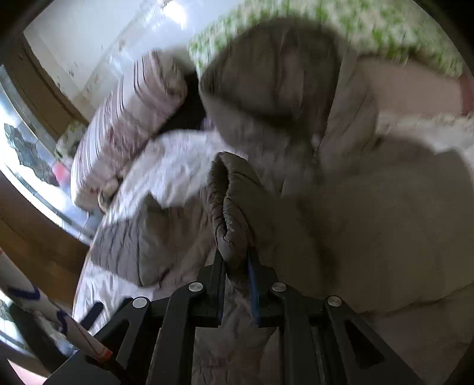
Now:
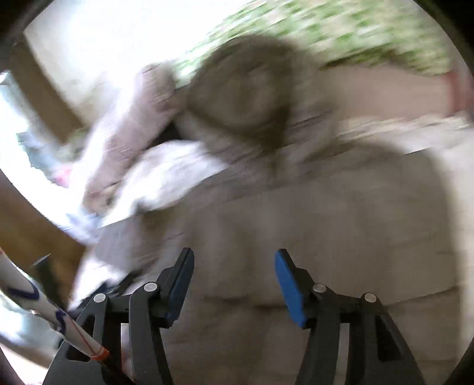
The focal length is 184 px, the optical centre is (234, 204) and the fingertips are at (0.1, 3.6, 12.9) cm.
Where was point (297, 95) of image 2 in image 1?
[341, 83]
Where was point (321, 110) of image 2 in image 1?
[363, 101]
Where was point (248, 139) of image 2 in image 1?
[281, 128]
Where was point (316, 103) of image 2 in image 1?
[358, 94]
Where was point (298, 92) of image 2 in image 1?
[342, 80]
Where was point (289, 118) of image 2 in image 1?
[332, 107]
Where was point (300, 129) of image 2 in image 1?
[342, 119]
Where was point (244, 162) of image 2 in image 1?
[276, 152]
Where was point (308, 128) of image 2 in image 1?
[350, 118]
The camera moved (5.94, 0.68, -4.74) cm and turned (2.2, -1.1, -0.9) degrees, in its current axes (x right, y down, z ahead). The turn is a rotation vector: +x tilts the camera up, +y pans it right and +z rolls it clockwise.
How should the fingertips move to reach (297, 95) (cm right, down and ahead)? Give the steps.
In image 1: (341, 83)
Lens distortion: too large to triangulate
Depth ≈ 24.2 cm
Right of the camera ≈ 10.1 cm
Down from the camera ≈ -17.4 cm
From the fingertips = (right, down, depth) - fingertips = (10.1, -17.4, 24.2) - (0.1, 3.6, 12.9) = (10.0, -21.0, 11.3) cm
Between the fingers? no
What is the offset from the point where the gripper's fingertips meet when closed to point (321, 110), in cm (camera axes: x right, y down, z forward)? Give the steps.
In image 1: (363, 101)
Lens distortion: too large to triangulate
Depth ≈ 24.6 cm
Right of the camera ≈ 14.3 cm
Down from the camera ≈ -15.4 cm
From the fingertips = (right, down, depth) - fingertips = (14.3, -15.4, 24.6) - (0.1, 3.6, 12.9) = (14.2, -19.0, 11.7) cm
Between the fingers? no
